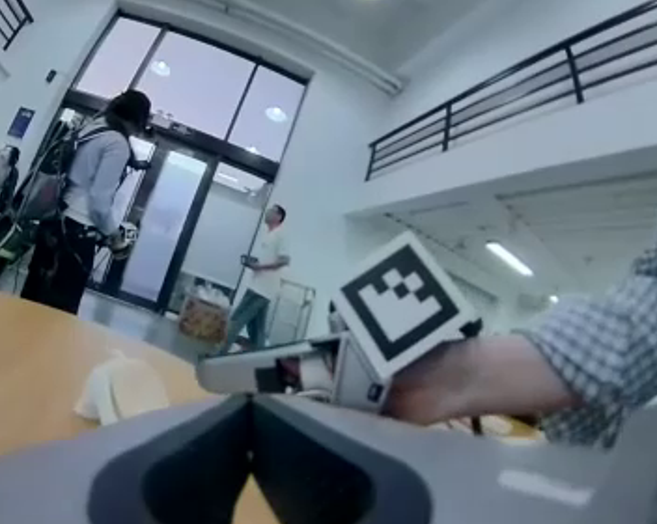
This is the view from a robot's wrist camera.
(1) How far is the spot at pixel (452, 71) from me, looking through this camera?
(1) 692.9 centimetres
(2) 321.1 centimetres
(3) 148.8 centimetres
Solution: 2
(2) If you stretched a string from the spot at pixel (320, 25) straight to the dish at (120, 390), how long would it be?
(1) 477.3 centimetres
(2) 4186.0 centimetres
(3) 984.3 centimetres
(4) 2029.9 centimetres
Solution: 1
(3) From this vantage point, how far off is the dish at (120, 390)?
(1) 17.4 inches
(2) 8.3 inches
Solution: 2
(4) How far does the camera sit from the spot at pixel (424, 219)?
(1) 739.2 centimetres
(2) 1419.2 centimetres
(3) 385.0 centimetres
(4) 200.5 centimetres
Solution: 3
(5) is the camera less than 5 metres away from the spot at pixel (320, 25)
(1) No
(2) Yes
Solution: 2
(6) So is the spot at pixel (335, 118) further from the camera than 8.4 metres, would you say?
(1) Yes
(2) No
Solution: 2
